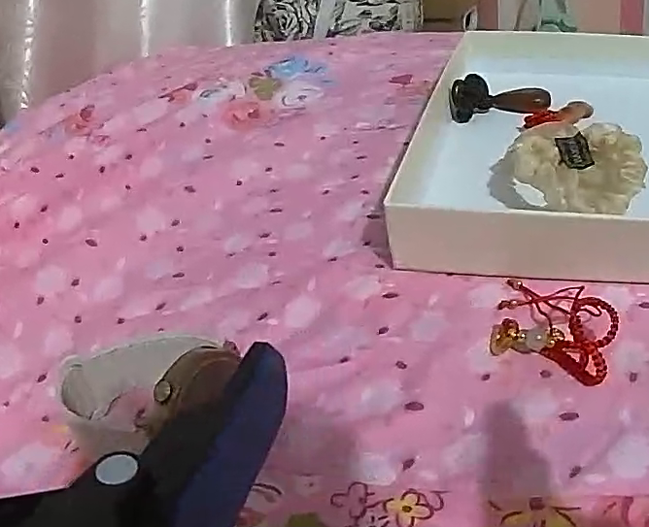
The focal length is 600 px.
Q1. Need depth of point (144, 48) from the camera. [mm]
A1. 646

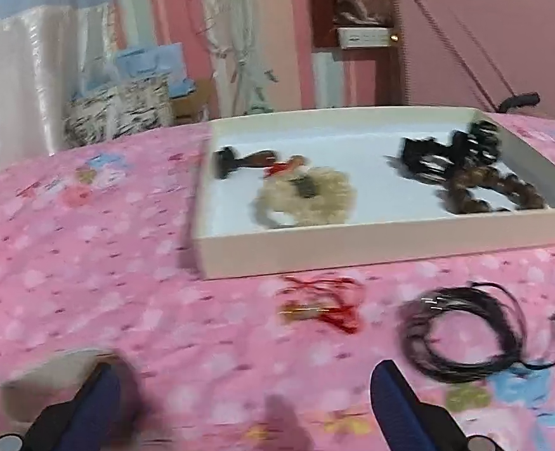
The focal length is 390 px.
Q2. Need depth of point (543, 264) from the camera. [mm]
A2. 240

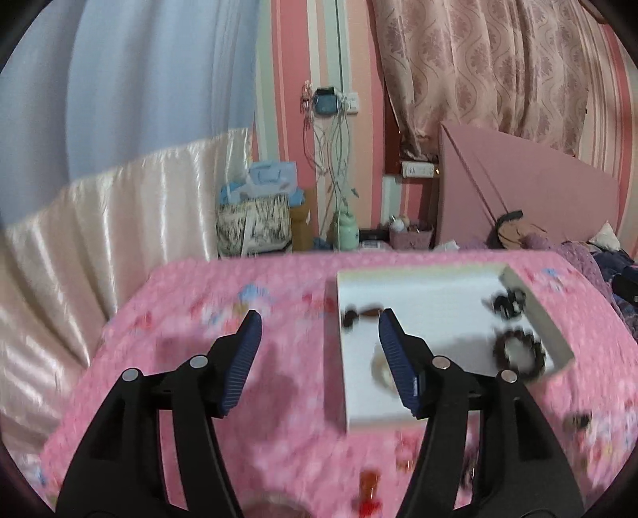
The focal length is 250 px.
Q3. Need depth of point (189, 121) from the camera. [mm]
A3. 413

